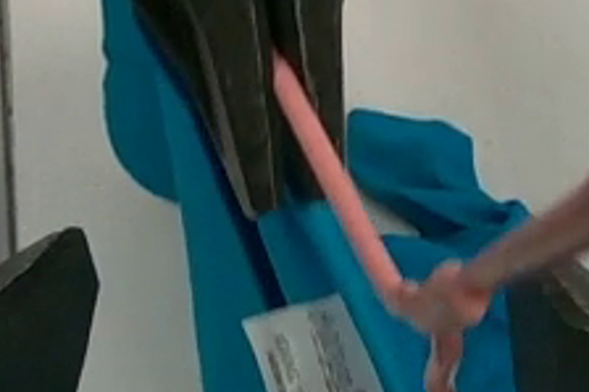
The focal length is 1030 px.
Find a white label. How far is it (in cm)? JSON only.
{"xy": [308, 351], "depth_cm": 20.1}
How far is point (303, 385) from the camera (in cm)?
20.1
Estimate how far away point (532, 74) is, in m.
0.568
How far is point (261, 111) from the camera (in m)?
0.173
